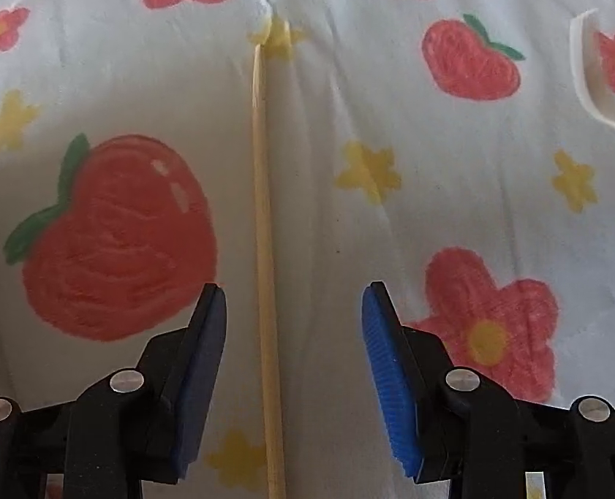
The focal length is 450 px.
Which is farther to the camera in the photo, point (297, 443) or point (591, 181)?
point (591, 181)

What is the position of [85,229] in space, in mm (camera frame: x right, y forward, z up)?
(-81, 151, 5)

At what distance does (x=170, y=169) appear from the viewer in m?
0.160

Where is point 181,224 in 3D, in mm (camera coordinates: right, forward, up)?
(-44, 154, 8)

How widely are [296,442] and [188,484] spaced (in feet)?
0.127

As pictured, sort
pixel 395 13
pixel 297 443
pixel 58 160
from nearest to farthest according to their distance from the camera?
pixel 297 443 → pixel 58 160 → pixel 395 13

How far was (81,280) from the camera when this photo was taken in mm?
147

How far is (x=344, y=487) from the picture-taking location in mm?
134

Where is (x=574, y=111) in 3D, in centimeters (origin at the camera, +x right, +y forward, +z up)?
(12.7, 17.8, 6.1)

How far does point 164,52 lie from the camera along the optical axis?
17.4cm

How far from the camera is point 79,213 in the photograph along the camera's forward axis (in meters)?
0.153

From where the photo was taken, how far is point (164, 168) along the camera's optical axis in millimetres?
160

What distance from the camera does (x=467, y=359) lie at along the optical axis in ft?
0.483

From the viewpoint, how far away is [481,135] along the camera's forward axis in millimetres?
171

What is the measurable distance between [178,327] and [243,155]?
67mm

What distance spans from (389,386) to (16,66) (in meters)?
0.208

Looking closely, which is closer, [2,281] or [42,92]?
[2,281]

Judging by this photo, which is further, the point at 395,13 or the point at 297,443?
the point at 395,13

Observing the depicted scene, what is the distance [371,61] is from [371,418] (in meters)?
0.140

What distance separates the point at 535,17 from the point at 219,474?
254 mm

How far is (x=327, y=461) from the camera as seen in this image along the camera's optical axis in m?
0.136

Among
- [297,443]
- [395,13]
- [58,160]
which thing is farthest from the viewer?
[395,13]

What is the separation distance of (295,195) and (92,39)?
0.403 ft
